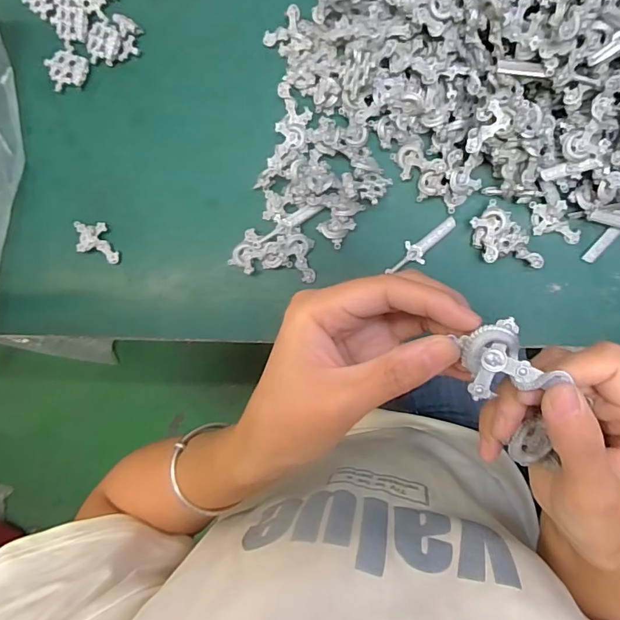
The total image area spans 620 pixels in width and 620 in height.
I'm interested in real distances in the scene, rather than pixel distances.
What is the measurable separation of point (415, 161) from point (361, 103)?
0.068 meters

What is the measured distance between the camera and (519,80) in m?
0.353

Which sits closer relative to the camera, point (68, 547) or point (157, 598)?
point (157, 598)

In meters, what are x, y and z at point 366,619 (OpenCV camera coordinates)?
(0.028, 0.151, 0.214)

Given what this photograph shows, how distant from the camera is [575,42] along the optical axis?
0.314m

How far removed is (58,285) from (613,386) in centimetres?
45.9

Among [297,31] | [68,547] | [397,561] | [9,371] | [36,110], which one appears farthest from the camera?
[9,371]

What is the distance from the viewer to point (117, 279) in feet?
1.515

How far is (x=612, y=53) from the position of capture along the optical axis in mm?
308

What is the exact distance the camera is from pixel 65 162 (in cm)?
47.1

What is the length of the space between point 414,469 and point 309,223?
0.761 feet

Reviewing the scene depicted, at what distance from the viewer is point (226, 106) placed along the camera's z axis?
44.9 centimetres

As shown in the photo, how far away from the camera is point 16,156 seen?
0.468m

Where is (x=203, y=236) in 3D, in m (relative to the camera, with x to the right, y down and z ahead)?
(-0.101, -0.069, 0.456)

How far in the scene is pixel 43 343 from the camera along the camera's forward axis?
1.178 metres

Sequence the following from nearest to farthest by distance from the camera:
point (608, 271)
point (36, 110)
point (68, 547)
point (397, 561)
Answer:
point (397, 561), point (68, 547), point (608, 271), point (36, 110)

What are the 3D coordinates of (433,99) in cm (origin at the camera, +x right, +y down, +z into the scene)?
(10.4, -17.4, 38.6)

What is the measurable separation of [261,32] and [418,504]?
0.426 m

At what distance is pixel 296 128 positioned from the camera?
0.423m

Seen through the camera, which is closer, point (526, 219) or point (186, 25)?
point (526, 219)

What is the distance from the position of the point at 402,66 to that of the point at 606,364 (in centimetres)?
30.3

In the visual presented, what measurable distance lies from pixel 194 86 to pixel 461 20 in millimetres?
245
